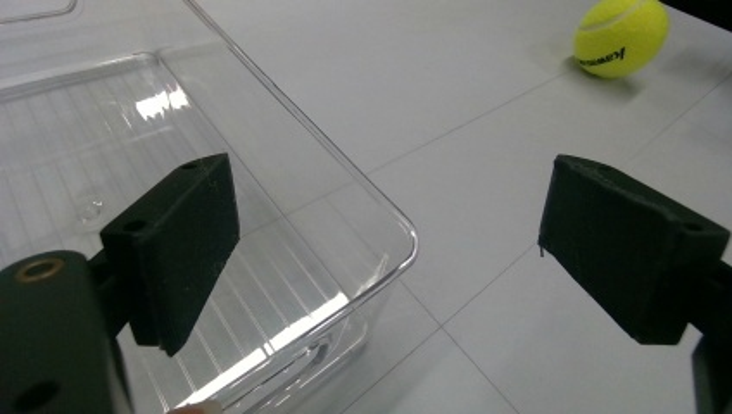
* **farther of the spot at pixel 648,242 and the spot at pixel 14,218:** the spot at pixel 14,218
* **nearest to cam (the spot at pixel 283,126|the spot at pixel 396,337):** the spot at pixel 396,337
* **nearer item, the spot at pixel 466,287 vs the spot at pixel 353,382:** the spot at pixel 353,382
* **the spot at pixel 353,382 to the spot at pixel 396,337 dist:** 0.03 metres
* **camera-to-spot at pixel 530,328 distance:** 0.18 metres
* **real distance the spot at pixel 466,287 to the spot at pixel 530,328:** 0.03 metres
